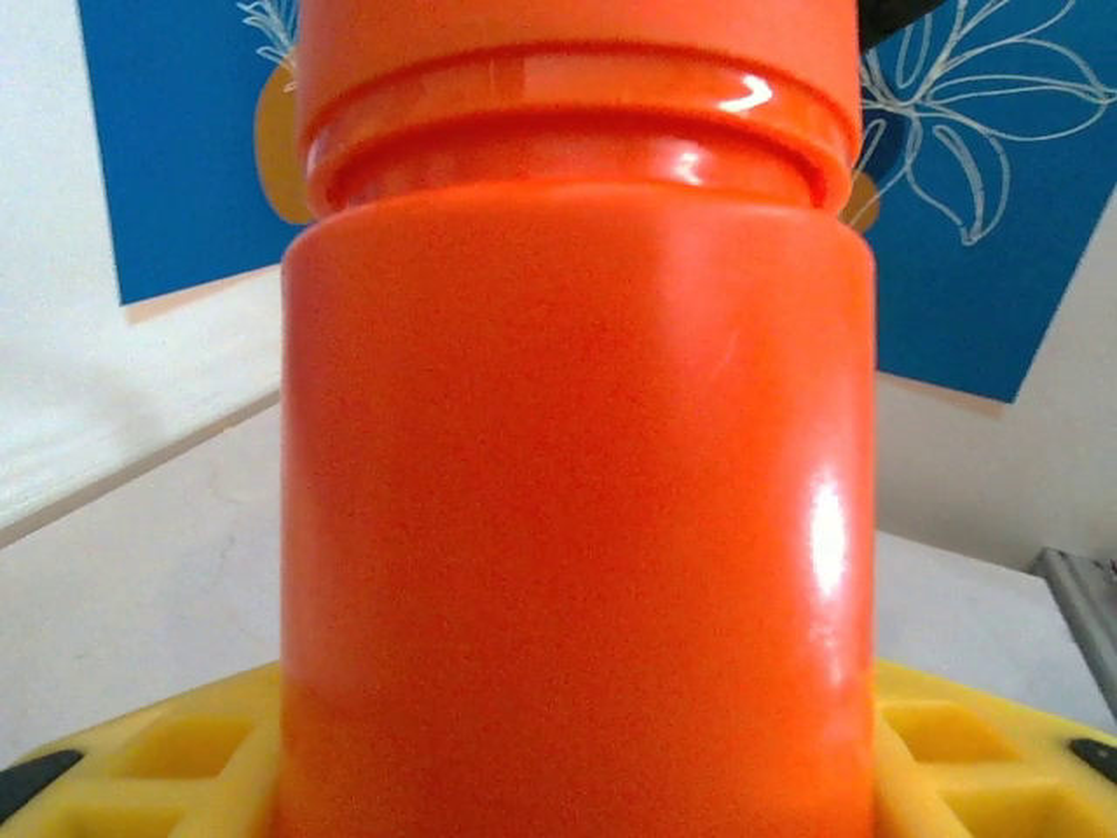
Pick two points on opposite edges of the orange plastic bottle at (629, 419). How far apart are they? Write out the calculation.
Real size ≈ 5.0 cm
Edge pixels: (284, 418), (871, 420)
Size in pixels = √((871 - 284)² + (420 - 418)²) = 587 px
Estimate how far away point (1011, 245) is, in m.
0.550
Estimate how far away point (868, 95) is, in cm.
54.3
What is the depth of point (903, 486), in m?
0.649
